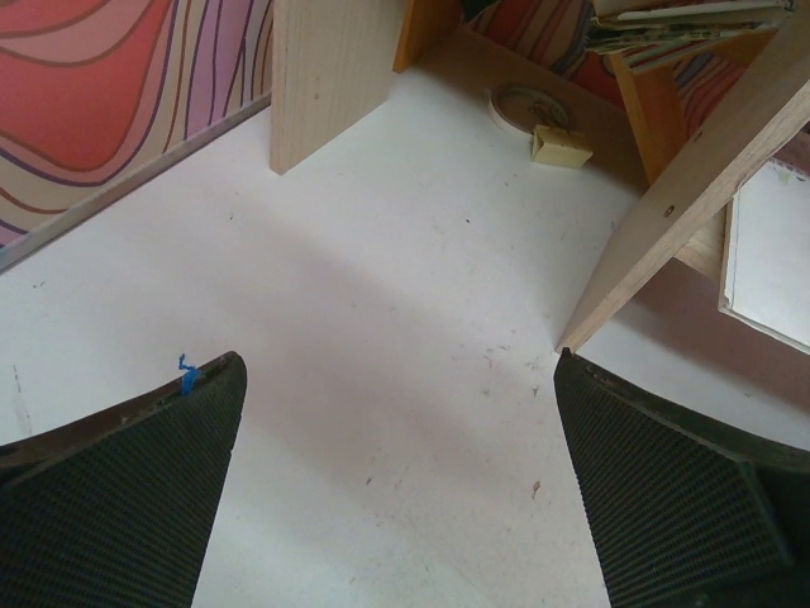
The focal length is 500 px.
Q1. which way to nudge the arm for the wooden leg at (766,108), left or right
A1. Right, no doubt.

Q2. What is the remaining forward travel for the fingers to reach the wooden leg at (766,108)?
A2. 12.1 centimeters ahead.

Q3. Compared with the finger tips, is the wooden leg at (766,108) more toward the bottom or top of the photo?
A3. The wooden leg at (766,108) is closer to the top edge than the finger tips.

